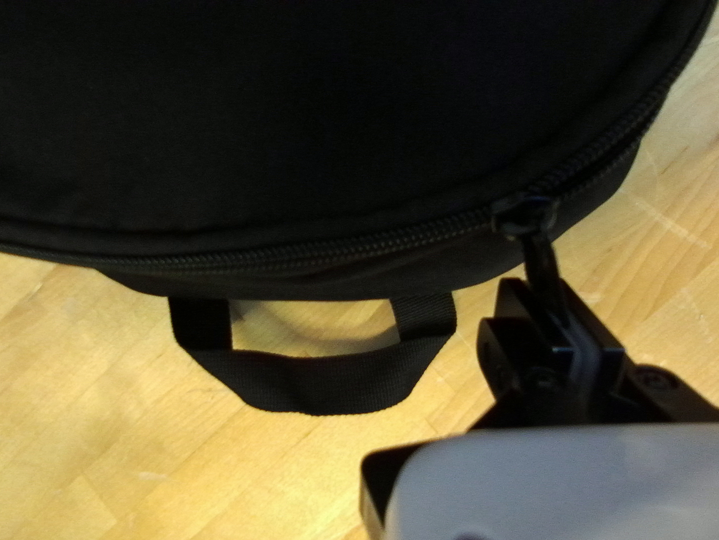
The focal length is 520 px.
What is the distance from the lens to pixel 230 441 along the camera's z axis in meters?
0.232

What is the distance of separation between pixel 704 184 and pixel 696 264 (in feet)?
0.108

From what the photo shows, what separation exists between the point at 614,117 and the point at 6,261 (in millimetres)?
266

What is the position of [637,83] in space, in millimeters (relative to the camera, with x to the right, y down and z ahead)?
(69, -46, 137)

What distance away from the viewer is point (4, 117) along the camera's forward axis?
0.466 feet

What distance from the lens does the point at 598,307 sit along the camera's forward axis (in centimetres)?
22.7

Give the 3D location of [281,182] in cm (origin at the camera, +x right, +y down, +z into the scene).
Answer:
(-2.1, -2.3, 13.8)

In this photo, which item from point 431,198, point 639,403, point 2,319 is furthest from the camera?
point 2,319

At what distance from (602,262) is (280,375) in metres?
0.142

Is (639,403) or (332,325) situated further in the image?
(332,325)

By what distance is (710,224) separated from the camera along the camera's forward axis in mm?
226

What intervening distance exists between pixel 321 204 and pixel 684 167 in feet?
0.567

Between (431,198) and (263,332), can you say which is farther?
(263,332)

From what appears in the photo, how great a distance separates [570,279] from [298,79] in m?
0.148

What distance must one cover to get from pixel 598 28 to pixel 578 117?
25 mm

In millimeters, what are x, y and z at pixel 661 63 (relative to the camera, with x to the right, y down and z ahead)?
(75, -52, 138)

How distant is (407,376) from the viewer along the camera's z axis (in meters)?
0.209

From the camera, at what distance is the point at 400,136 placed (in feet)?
0.454

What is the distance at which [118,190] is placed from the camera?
0.139 meters

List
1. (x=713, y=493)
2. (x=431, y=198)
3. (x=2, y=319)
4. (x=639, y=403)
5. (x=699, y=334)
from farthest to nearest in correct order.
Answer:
(x=2, y=319) → (x=699, y=334) → (x=431, y=198) → (x=639, y=403) → (x=713, y=493)

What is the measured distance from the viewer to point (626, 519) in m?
0.069

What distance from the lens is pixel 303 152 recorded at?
0.139 m

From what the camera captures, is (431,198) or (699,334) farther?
(699,334)
